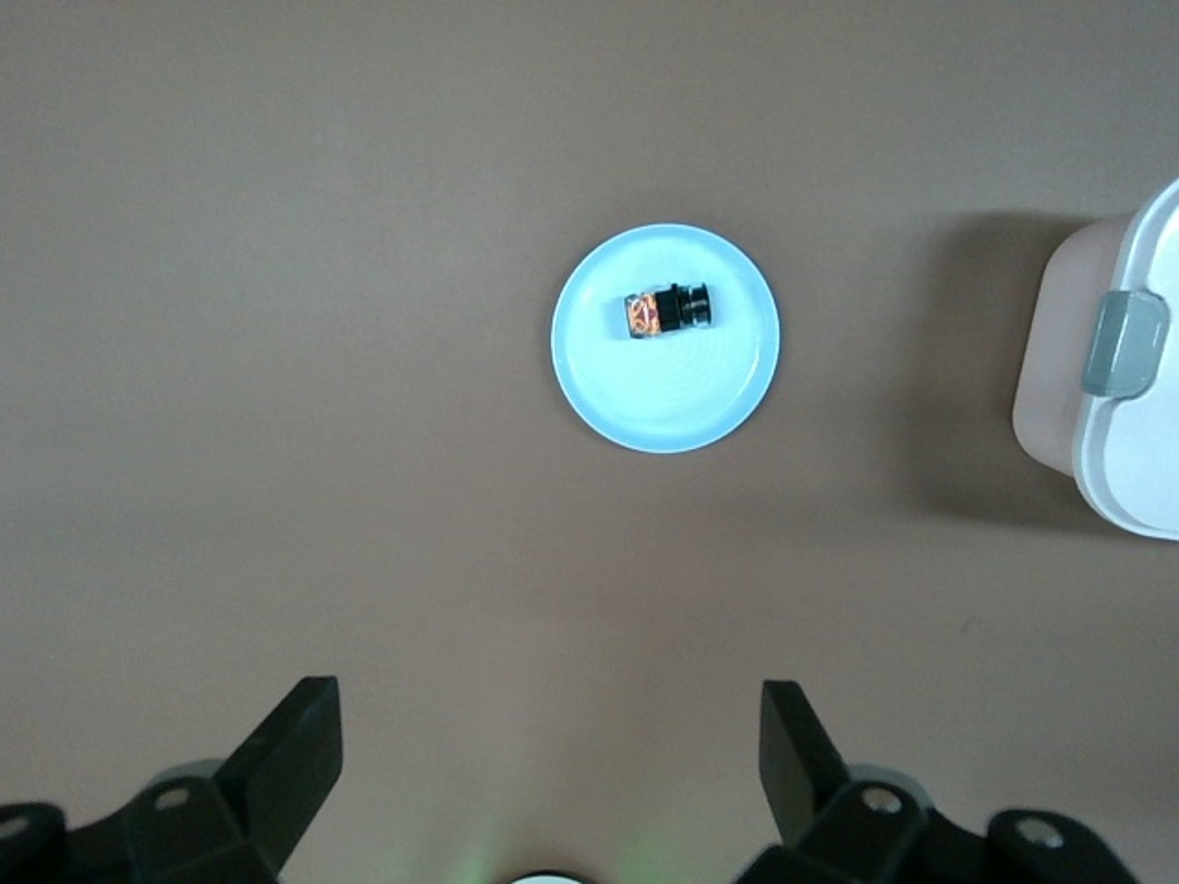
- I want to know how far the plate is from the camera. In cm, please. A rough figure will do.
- 60 centimeters.
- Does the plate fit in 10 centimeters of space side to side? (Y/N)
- N.
